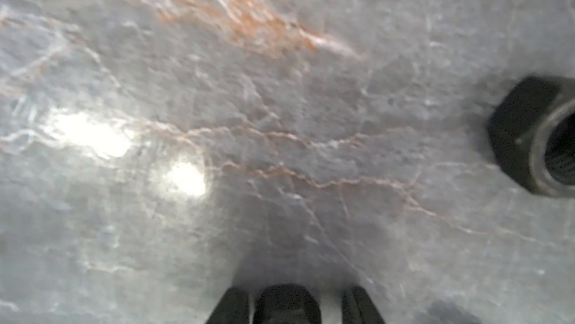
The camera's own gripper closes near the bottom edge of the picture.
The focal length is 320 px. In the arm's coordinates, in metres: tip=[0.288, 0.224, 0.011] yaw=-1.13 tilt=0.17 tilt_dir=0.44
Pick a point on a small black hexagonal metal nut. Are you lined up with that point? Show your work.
Small black hexagonal metal nut: at (287, 311)
Spot straight below the gripper: (292, 310)
Error right in the image ≈ -0.001 m
Error up in the image ≈ 0.006 m
Image right, in the arm's axes = (cos(yaw), sin(yaw)) = (cos(-1.13), sin(-1.13)) = (0.427, -0.904)
Image up, in the arm's axes = (-sin(yaw), cos(yaw)) = (0.904, 0.427)
Move = error right × image right + error up × image up = -0.001 × (0.427, -0.904) + 0.006 × (0.904, 0.427) = (0.005, 0.003) m
New position = tip + move = (0.288, 0.224) + (0.005, 0.003) = (0.293, 0.227) m
Length of the move = √(0.005² + 0.003²) = 0.006 m
Lined up (within 0.02 m)? 0.006 < 0.02, so yes
